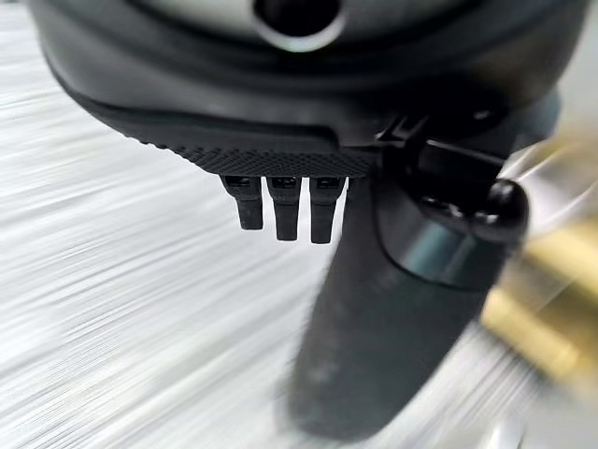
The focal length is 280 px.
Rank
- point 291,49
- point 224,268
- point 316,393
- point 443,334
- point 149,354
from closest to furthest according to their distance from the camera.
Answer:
point 291,49 < point 443,334 < point 316,393 < point 149,354 < point 224,268

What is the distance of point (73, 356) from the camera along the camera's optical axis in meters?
0.514

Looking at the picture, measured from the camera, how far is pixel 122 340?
54.2cm

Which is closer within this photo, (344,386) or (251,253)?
(344,386)

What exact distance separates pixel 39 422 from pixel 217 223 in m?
0.497

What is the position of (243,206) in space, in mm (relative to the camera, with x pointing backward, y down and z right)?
(-139, -14, -34)

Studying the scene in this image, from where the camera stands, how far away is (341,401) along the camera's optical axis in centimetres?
8.7

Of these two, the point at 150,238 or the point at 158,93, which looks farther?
the point at 150,238

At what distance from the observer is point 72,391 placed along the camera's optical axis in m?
0.480

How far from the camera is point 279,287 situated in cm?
65.2

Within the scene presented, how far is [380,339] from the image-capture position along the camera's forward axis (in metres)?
0.070

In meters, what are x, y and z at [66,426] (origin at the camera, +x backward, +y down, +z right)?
(-0.449, 0.309, -0.398)

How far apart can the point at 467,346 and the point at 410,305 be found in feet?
2.159

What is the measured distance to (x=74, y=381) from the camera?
19.29 inches

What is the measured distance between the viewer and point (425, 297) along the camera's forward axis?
6.0cm

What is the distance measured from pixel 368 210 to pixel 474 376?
648 millimetres

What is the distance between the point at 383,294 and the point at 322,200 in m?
0.071

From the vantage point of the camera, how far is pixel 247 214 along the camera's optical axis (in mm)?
148

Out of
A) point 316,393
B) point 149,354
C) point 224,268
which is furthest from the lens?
point 224,268

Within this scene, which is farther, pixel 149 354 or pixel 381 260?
pixel 149 354

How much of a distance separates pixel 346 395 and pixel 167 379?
54.5 cm

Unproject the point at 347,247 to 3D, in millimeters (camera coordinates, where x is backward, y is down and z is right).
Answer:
(-70, 3, 8)

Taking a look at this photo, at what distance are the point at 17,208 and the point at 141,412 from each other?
64.6 centimetres
